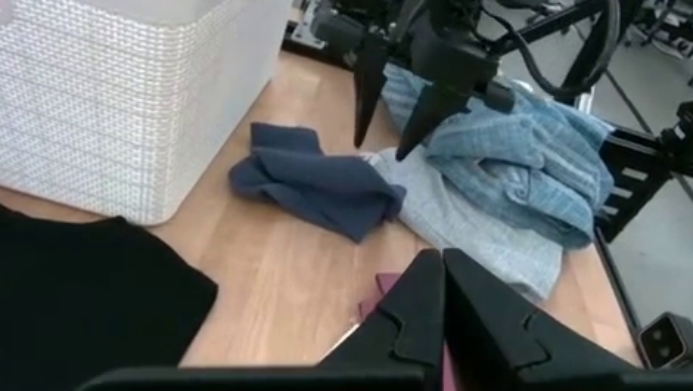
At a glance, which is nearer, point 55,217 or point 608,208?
point 55,217

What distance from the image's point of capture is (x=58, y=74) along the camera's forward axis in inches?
12.69

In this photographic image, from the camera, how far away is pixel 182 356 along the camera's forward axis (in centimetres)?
33.7

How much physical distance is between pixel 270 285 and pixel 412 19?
0.242 m

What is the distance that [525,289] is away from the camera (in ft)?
1.455

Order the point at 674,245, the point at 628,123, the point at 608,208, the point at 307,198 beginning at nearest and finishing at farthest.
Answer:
the point at 307,198, the point at 608,208, the point at 674,245, the point at 628,123

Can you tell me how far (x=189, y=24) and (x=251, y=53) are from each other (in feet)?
0.625

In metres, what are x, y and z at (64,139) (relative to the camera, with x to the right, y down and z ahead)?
(-0.202, -0.041, 0.362)

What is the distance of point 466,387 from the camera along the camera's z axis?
0.272 feet

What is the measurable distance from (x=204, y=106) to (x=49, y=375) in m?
0.210

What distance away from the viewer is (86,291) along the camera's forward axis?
355mm

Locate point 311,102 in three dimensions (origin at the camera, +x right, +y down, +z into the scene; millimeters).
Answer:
(-45, -125, 643)

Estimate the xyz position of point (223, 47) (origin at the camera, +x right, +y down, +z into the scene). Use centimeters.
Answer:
(-9.5, -11.6, 38.0)

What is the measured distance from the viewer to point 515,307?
0.241ft

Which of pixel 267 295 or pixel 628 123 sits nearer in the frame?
pixel 267 295

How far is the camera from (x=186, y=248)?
0.413 metres

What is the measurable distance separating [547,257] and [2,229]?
0.485 metres

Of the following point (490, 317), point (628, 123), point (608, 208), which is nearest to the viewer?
point (490, 317)

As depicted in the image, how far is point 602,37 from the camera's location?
661mm

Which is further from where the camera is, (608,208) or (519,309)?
(608,208)

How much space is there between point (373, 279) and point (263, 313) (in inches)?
4.14

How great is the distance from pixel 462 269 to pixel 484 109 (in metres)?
0.498

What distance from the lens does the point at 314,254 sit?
44.1cm
